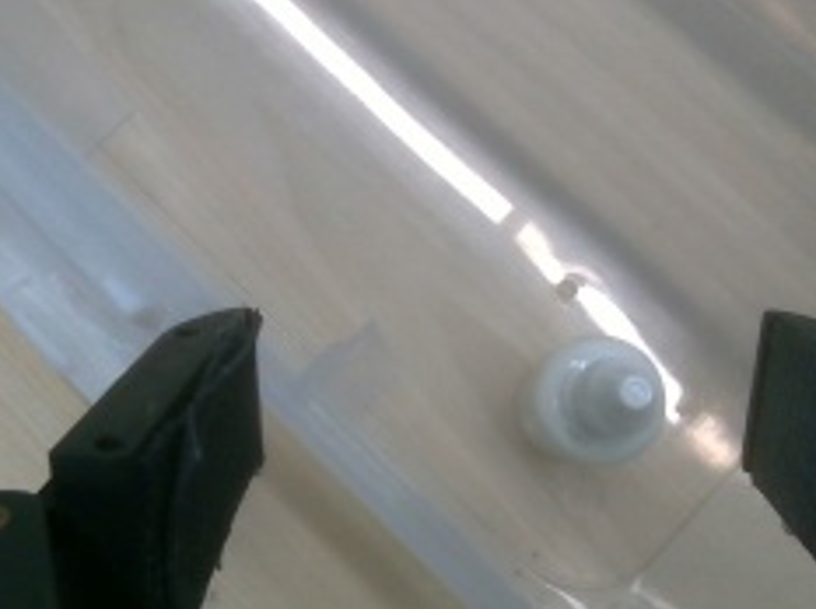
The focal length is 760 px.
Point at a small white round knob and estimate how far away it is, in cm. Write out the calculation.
Position in the image: (593, 400)
Edge pixels: (534, 379), (663, 422)
Apparent size = √((663 − 534)² + (422 − 379)²) = 136 px
Real size ≈ 4.1 cm
Depth = focal length × real size ÷ apparent size = 760 × 4.1 ÷ 136 = 22.9 cm
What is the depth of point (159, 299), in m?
0.136
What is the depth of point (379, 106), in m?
0.246
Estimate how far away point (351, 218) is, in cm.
24.1
